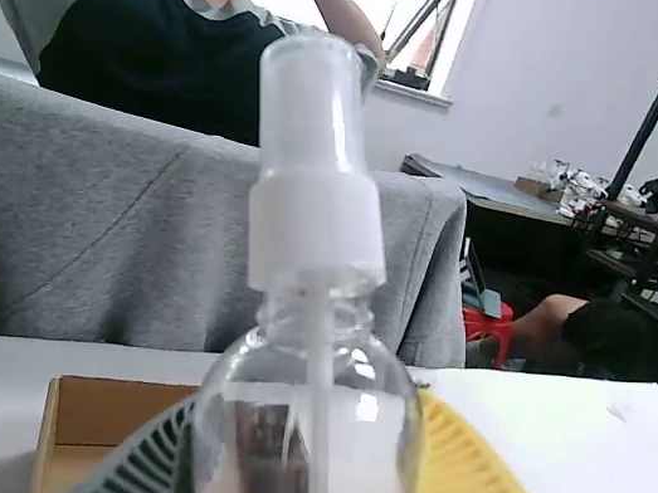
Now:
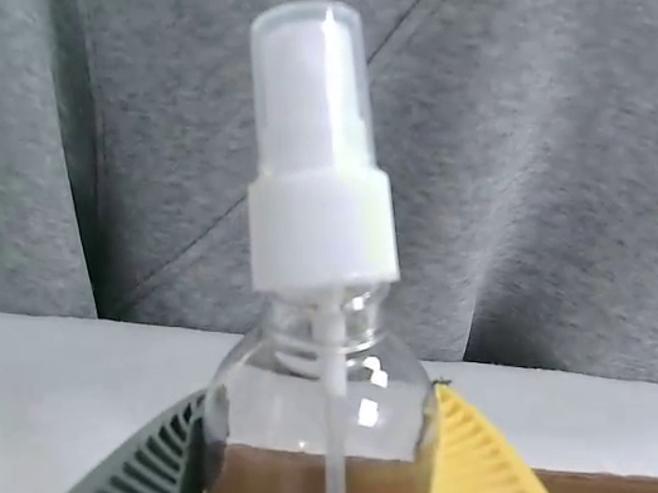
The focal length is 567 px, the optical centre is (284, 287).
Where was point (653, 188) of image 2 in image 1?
hidden
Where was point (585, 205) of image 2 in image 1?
hidden
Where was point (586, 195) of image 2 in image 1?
hidden
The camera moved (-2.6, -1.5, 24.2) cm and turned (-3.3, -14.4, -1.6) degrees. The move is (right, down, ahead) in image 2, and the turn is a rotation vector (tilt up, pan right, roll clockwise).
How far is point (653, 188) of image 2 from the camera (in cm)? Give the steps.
Same point in image 1: hidden, so can't triangulate
Depth by eye ≈ 26.9 cm
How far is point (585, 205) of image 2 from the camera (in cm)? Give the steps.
Same point in image 1: hidden, so can't triangulate
Depth by eye ≈ 27.6 cm
